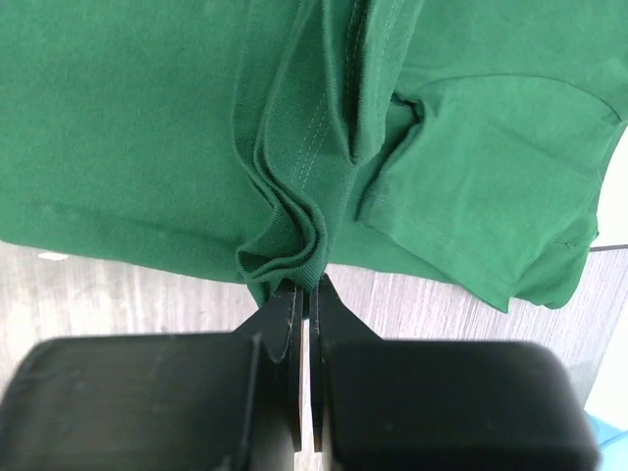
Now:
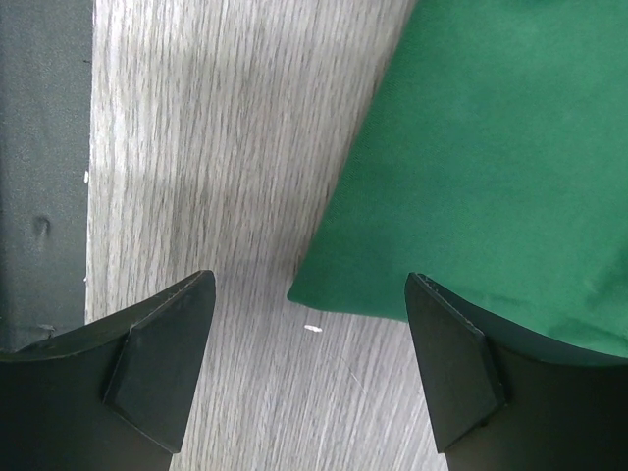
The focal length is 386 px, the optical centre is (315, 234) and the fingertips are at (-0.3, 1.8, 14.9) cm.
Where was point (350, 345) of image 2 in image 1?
[106, 271]
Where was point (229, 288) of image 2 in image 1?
out of view
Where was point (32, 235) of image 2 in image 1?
out of view
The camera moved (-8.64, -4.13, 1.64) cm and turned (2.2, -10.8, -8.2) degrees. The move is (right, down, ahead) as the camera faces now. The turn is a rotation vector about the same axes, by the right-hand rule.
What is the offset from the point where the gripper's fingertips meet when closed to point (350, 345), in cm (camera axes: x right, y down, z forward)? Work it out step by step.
In image 1: (106, 271)
Lens distortion: small
Without the rotation = (106, 271) rotated by (-2.2, 10.8, 8.2) degrees = (188, 259)
Parallax in x = 188 − 350 = -162 px
Pixels from centre = 188 − 315 = -127 px
Depth = (focal length × move right − pixels from centre × move ahead) / parallax = (386 × (-8.64) − (-127) × 1.64) / (-162) = (-3335.04 − (-208.28)) / (-162) = -3126.76 / (-162) = 19.3 cm
Right of the camera = (x − centre x) × depth / focal length = (350 − 315) × 19.3 / 386 = 1.8 cm
Down from the camera = (y − centre y) × depth / focal length = (345 − 234) × 19.3 / 386 = 5.6 cm
From the fingertips = (right, down, depth) − fingertips = (1.8, 5.6, 19.3) − (-0.3, 1.8, 14.9) = (2.1, 3.8, 4.4) cm
Between the fingers? no
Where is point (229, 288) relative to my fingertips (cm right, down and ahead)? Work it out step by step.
In image 1: out of view, so can't triangulate
Estimated depth ≈ 16.4 cm
Right of the camera = (x − centre x) × depth / focal length = (229 − 315) × 16.4 / 386 = -3.7 cm
Down from the camera = (y − centre y) × depth / focal length = (288 − 234) × 16.4 / 386 = 2.3 cm
From the fingertips = (right, down, depth) − fingertips = (-3.7, 2.3, 16.4) − (-0.3, 1.8, 14.9) = (-3.4, 0.5, 1.5) cm
Between the fingers? maybe
